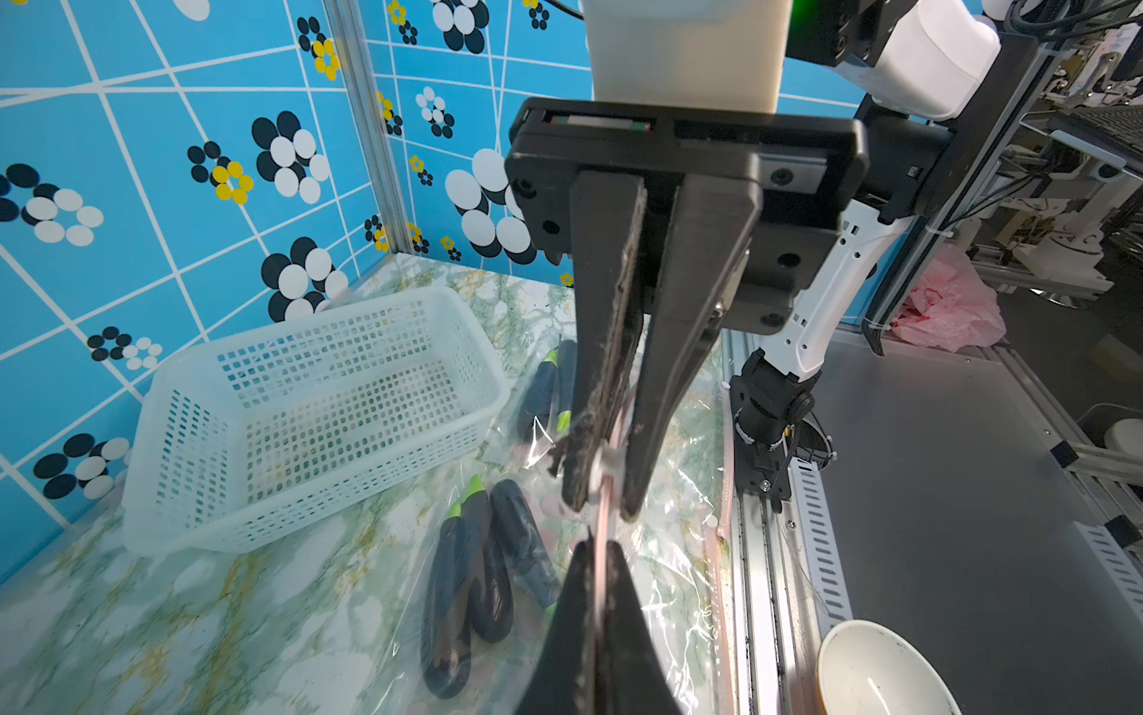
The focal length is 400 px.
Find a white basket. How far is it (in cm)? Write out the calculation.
Pixel: (295, 415)
Endpoints: (270, 326), (332, 512)
Apparent size = sqrt((332 - 270)**2 + (512 - 326)**2) = 196 px
True size ~ 25.1 cm
Depth = focal length * true size / apparent size = 400 * 25.1 / 196 = 51.2 cm
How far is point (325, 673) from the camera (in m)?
0.369
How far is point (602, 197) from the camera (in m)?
0.108
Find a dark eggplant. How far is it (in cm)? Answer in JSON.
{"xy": [514, 522], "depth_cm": 44.8}
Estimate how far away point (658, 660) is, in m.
0.063
